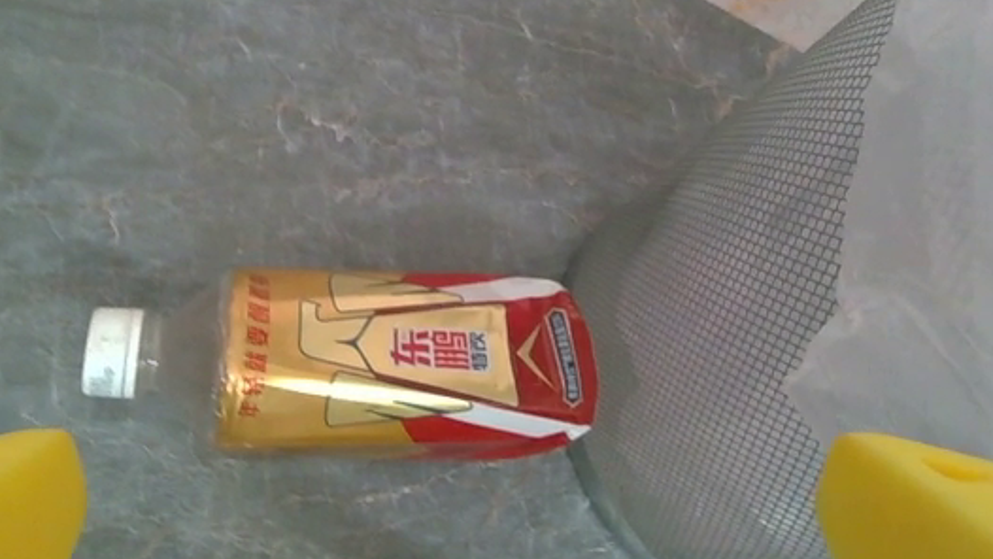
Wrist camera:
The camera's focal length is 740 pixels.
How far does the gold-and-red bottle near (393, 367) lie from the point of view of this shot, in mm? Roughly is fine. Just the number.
255

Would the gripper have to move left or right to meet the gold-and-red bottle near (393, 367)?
left

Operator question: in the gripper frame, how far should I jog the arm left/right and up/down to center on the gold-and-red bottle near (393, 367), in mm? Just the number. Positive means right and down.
(-19, 93)

